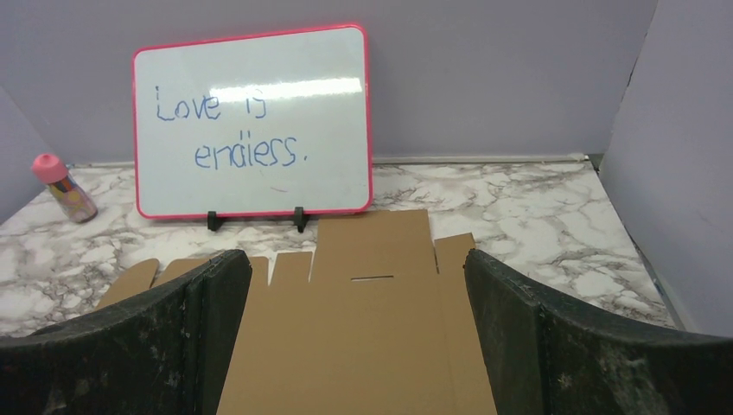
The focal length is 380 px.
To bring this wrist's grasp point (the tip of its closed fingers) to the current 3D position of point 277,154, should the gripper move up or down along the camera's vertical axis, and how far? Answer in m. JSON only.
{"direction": "up", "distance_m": 0.110}

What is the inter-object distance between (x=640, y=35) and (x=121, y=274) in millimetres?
881

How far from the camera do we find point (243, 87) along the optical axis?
2.033 ft

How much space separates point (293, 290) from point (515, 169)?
44.4 cm

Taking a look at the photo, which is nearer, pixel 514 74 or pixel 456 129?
pixel 514 74

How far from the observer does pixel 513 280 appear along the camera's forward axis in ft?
0.34

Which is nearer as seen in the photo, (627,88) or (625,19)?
(625,19)

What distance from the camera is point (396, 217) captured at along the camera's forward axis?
1.994 ft

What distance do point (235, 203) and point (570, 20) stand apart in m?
0.60

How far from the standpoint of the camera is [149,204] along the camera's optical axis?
64.9 cm

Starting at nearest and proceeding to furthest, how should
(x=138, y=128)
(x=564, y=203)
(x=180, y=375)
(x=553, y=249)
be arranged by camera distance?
(x=180, y=375) < (x=553, y=249) < (x=564, y=203) < (x=138, y=128)

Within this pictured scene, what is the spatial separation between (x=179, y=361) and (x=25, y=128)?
3.367ft

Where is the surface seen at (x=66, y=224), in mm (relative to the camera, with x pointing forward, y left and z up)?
(698, 568, -27)

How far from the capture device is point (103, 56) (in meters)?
0.69

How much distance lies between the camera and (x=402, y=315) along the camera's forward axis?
481mm

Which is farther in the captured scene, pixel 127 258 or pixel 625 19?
pixel 127 258

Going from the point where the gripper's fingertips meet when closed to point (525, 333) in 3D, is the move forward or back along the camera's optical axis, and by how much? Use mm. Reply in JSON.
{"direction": "back", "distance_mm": 58}

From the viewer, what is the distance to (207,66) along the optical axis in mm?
627

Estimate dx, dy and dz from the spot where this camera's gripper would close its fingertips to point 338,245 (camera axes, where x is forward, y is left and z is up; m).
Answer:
(0.434, 0.042, -0.036)

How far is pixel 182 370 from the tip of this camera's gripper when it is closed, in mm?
72

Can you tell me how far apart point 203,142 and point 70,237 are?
1.009 feet

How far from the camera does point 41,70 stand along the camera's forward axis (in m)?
0.73

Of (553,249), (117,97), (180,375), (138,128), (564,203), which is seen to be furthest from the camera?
(117,97)

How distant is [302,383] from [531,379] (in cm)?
39.1

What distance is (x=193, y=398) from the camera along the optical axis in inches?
4.00

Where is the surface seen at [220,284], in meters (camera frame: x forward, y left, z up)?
(0.121, 0.048, -0.024)

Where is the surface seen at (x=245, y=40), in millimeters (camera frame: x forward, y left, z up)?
(616, 205, 281)
